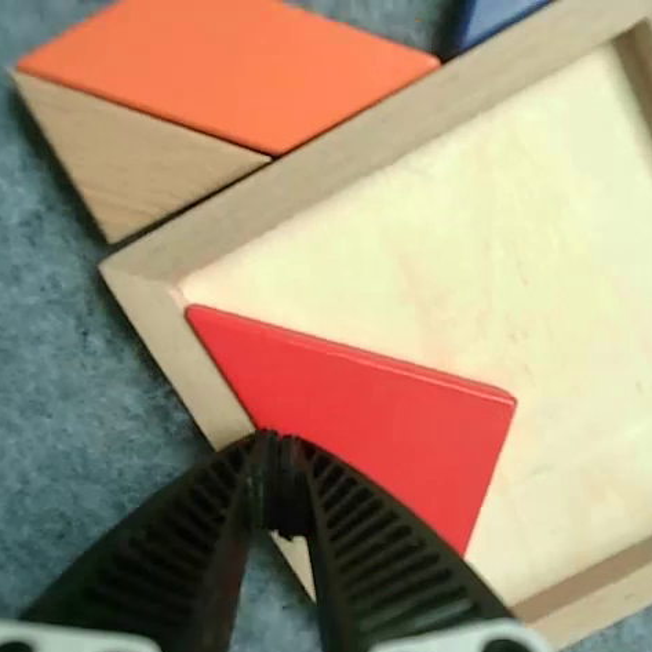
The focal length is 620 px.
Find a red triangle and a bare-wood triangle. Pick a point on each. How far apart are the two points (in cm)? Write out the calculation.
Red triangle: pixel (374, 414), depth ~ 13.0 cm
Bare-wood triangle: pixel (126, 166), depth ~ 11.3 cm
Gap in the image plane ~ 6.6 cm
Depth gap = 13.0 - 11.3 = 1.7 cm
Straight-line distance = sqrt(gap in the image plane**2 + depth gap**2) = sqrt(6.6**2 + 1.7**2) = 6.8 cm
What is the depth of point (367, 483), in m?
0.107
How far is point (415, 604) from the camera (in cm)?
8.1
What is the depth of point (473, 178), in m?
0.124
